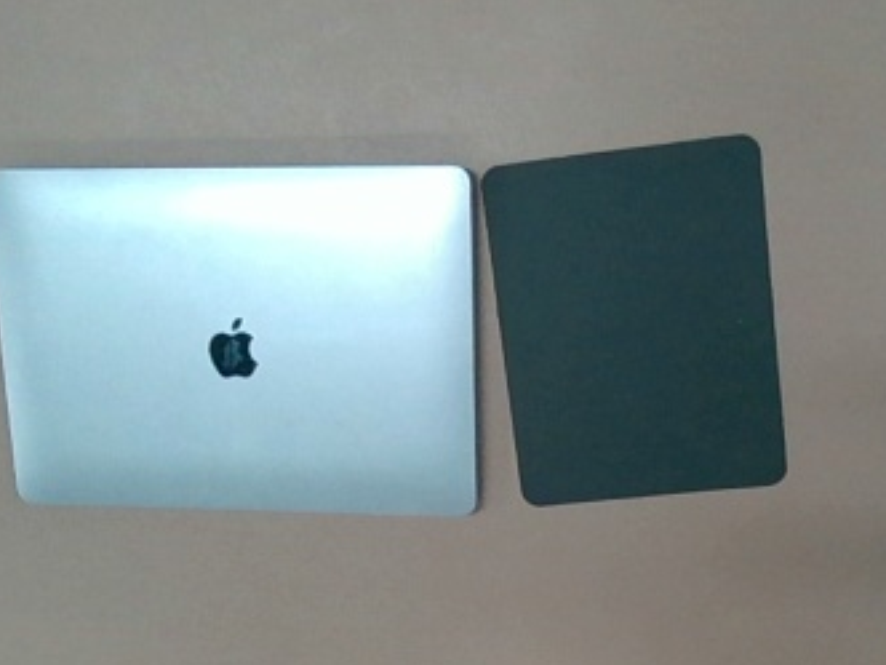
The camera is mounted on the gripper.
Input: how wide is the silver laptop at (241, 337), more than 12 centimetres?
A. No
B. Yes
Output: B
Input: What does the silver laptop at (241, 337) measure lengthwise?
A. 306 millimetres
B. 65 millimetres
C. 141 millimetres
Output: A
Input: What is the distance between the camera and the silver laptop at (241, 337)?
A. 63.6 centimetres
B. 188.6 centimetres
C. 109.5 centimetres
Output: A
